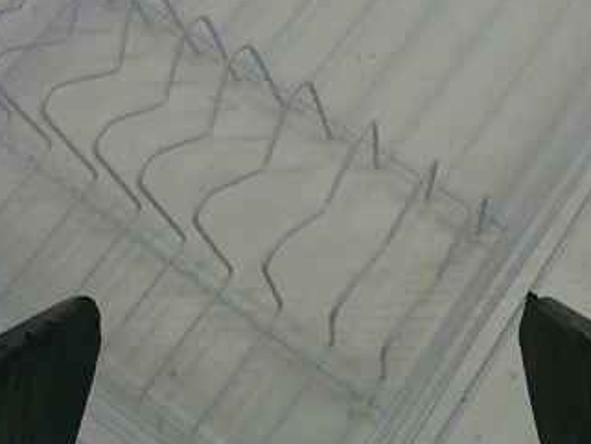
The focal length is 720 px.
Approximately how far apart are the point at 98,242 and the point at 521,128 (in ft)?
0.793

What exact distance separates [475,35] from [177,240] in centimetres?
20.8

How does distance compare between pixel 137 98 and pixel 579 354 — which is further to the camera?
pixel 137 98

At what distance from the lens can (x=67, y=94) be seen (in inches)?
16.52

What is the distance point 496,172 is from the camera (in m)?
0.392

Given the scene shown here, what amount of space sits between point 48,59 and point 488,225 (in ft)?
0.882

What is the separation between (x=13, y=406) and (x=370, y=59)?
0.337m

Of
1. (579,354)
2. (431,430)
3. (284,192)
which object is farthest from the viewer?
(284,192)

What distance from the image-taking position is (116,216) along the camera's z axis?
39.6cm

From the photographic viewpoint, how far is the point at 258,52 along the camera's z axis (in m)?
0.421

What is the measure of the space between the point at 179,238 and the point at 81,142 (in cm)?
8.1

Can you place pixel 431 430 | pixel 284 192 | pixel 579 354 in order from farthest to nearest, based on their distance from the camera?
pixel 284 192 → pixel 431 430 → pixel 579 354

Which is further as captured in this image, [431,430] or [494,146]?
[494,146]

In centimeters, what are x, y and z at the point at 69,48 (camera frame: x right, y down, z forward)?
(-13.1, -10.1, 42.8)

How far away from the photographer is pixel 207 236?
1.265 ft

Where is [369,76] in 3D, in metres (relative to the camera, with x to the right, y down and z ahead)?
(0.043, -0.083, 0.412)

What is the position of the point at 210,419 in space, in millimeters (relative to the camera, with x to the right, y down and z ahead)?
(-42, 99, 363)

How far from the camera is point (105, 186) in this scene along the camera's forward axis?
0.402m

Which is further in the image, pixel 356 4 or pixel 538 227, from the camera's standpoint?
pixel 356 4

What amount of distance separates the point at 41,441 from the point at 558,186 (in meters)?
0.330

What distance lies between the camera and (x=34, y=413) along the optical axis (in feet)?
0.397

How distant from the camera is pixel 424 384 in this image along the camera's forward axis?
14.26 inches

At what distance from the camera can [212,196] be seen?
0.396m
